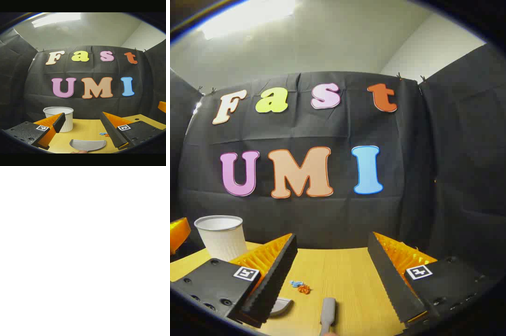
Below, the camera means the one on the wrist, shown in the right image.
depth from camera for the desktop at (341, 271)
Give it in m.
Somewhere near 0.472 m.
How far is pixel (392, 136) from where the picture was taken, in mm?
Depth: 753 mm.
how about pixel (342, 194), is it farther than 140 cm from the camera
no
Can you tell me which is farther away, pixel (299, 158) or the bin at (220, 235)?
That's pixel (299, 158).
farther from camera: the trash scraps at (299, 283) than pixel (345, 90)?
no
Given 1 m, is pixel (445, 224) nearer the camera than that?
yes
